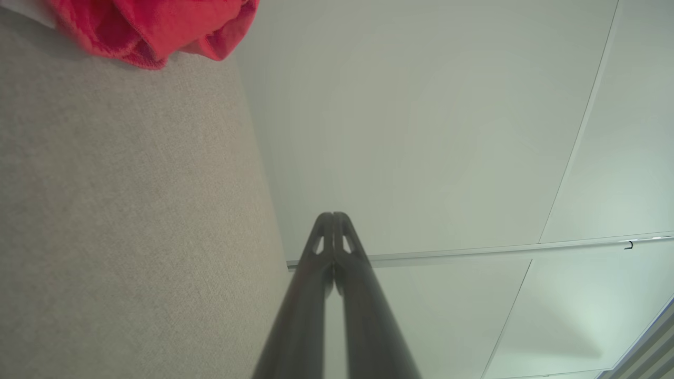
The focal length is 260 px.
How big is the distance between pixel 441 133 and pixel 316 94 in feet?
0.94

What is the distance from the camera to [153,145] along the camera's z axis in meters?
0.19

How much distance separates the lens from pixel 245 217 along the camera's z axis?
34.6cm

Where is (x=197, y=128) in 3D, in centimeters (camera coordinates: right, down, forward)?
(-13.4, -6.9, 24.7)

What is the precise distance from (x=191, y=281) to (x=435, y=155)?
545 millimetres

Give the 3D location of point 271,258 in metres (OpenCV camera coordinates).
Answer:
(-0.115, 0.103, 0.458)

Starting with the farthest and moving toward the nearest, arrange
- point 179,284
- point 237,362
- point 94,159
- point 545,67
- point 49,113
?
point 545,67, point 237,362, point 179,284, point 94,159, point 49,113

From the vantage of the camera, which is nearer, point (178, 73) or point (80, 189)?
point (80, 189)

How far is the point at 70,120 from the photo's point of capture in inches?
5.15

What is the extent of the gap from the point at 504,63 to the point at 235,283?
1.998 feet

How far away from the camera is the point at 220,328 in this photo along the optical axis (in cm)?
26.5

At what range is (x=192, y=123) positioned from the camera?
23.9 centimetres

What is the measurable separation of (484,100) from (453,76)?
0.09 m

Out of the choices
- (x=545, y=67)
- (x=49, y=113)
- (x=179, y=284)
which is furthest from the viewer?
(x=545, y=67)

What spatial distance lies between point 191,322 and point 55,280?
0.12 metres

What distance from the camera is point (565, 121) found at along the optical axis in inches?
21.68

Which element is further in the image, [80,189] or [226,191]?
[226,191]

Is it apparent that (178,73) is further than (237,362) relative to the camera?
No

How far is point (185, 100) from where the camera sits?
23.1 centimetres

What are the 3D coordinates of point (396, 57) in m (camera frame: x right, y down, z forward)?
(0.113, -0.275, 0.494)

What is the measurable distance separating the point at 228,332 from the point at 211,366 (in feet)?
0.13

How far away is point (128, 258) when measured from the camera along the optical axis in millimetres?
164

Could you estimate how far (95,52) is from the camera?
0.405 feet
